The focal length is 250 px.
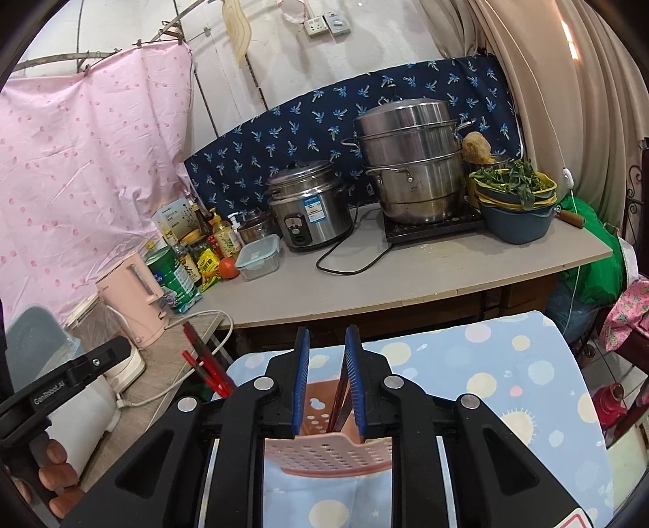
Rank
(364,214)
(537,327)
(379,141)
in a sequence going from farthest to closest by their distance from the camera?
(364,214) > (379,141) > (537,327)

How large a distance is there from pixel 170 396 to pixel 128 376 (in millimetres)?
174

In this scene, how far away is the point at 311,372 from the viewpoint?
1.454ft

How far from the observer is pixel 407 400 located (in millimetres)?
67

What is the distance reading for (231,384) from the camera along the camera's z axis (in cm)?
25.4

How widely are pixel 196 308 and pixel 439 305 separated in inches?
28.92

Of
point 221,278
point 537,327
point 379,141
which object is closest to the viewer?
point 537,327

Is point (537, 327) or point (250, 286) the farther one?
point (250, 286)

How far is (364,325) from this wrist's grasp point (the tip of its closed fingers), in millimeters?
502

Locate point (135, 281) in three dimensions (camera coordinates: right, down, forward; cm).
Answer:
(-53.6, 2.5, 55.9)

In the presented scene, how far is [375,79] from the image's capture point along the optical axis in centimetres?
71.0

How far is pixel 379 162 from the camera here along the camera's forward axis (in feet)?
1.93

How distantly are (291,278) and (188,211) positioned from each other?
0.72m

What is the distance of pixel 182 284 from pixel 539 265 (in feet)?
3.27

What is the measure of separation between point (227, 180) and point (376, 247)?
2.513 feet

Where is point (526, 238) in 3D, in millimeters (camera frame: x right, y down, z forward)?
(488, -84, 467)

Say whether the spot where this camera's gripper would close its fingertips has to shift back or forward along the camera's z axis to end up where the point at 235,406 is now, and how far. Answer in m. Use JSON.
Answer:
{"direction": "back", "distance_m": 0.065}

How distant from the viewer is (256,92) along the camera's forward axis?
88.4cm

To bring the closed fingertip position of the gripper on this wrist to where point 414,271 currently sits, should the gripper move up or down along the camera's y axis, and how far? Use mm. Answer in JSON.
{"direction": "up", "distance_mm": 40}

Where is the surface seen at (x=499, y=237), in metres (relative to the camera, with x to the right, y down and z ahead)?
(0.449, -0.091, 0.538)

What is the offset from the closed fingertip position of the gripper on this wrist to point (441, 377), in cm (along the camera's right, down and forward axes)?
(17.7, 12.5, 20.7)

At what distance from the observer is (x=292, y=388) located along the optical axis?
3.07 inches

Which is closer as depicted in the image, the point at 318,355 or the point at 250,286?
the point at 318,355

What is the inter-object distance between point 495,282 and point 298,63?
1.09 m

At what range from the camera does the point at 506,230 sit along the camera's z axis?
48.9 centimetres

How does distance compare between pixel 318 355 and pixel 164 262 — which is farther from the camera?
pixel 164 262

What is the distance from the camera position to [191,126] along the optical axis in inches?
38.64
